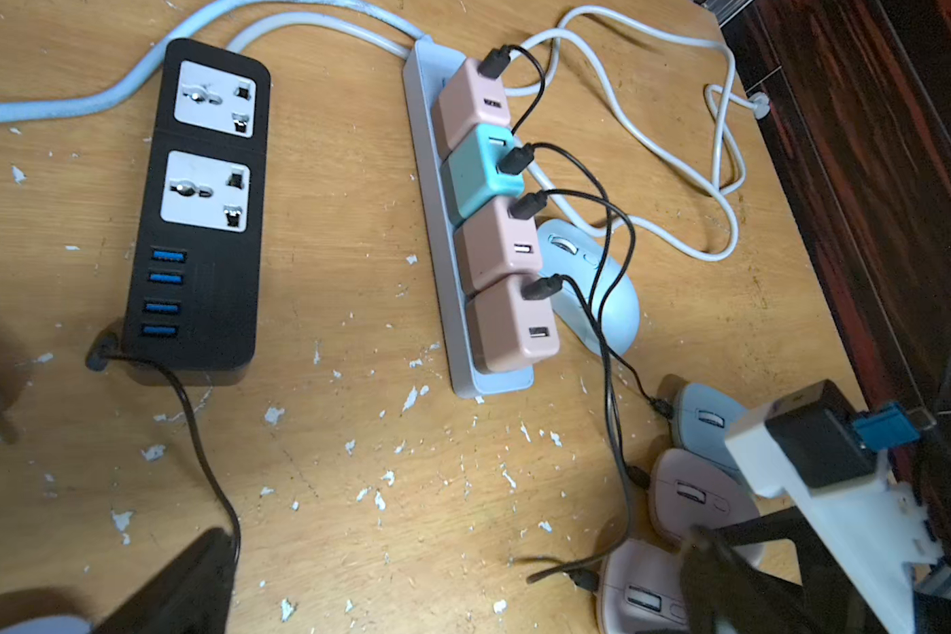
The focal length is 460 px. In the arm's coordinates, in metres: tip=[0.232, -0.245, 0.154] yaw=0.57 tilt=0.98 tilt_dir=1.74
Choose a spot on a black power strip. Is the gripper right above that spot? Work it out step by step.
Black power strip: at (193, 296)
Spot straight below the gripper: (289, 521)
Gap right in the picture ≈ -0.057 m
Gap up in the picture ≈ 0.083 m
Picture right, in the arm's axes = (cos(yaw), sin(yaw)) = (cos(0.57), sin(0.57)) = (0.842, 0.540)
Picture up, in the arm's axes = (-sin(yaw), cos(yaw)) = (-0.540, 0.842)
Move = gap right × picture right + gap up × picture up = -0.057 × (0.842, 0.540) + 0.083 × (-0.540, 0.842) = (-0.093, 0.039) m
Target = tip + move = (0.232, -0.245) + (-0.093, 0.039) = (0.139, -0.206) m
Length of the move = √((-0.093)² + 0.039²) = 0.101 m
Lined up (within 0.02 m)? 0.101 ≥ 0.02, so no
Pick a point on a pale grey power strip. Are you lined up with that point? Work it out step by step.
Pale grey power strip: at (433, 64)
Spot straight below the gripper: (289, 521)
Gap right in the picture ≈ 0.053 m
Gap up in the picture ≈ 0.263 m
Picture right, in the arm's axes = (cos(yaw), sin(yaw)) = (cos(0.57), sin(0.57)) = (0.842, 0.540)
Picture up, in the arm's axes = (-sin(yaw), cos(yaw)) = (-0.540, 0.842)
Move = gap right × picture right + gap up × picture up = 0.053 × (0.842, 0.540) + 0.263 × (-0.540, 0.842) = (-0.097, 0.250) m
Target = tip + move = (0.232, -0.245) + (-0.097, 0.250) = (0.135, 0.005) m
Length of the move = √((-0.097)² + 0.250²) = 0.268 m
Lined up (within 0.02 m)? 0.268 ≥ 0.02, so no
